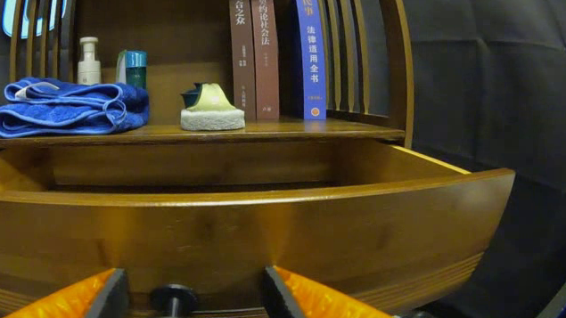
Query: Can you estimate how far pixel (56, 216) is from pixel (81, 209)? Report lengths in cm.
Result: 1.7 centimeters
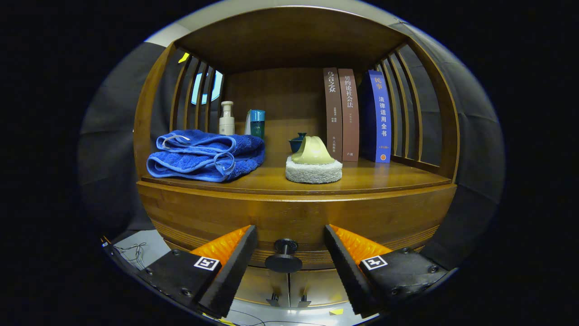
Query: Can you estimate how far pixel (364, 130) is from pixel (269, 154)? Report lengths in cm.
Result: 28.6 centimeters
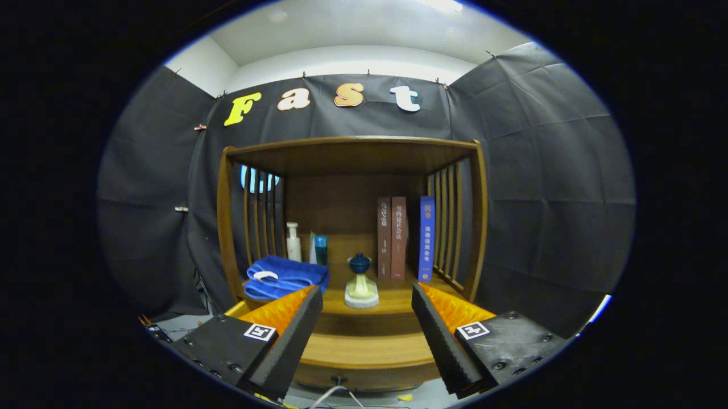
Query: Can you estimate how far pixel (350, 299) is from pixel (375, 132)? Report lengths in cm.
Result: 103.0 centimeters
